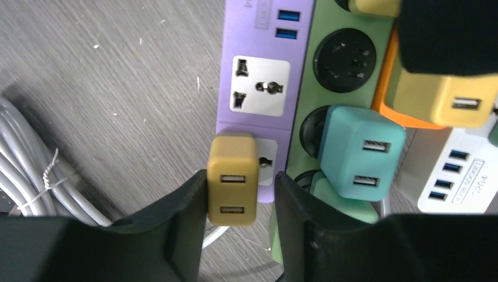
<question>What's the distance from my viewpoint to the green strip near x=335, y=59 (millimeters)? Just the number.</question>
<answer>147</answer>
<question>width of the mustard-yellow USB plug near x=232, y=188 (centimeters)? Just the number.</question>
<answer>2.5</answer>
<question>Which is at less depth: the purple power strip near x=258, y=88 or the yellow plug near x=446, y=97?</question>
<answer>yellow plug</answer>
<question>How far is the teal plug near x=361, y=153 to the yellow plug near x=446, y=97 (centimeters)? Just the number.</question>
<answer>4.1</answer>
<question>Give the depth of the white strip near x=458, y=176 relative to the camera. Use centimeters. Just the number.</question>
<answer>16.8</answer>
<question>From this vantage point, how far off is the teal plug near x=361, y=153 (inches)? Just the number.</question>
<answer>4.6</answer>
